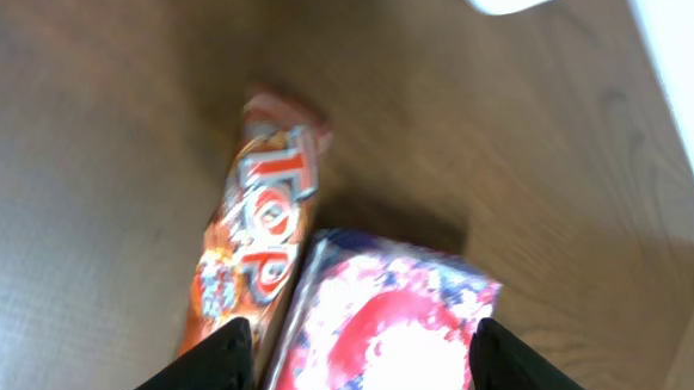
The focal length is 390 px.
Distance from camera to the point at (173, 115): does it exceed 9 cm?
Yes
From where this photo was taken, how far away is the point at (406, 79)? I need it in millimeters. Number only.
242
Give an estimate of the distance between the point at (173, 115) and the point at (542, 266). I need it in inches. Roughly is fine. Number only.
13
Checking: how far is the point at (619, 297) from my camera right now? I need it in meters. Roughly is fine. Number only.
0.47
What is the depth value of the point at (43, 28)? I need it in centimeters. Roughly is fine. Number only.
15
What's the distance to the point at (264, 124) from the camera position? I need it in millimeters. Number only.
184
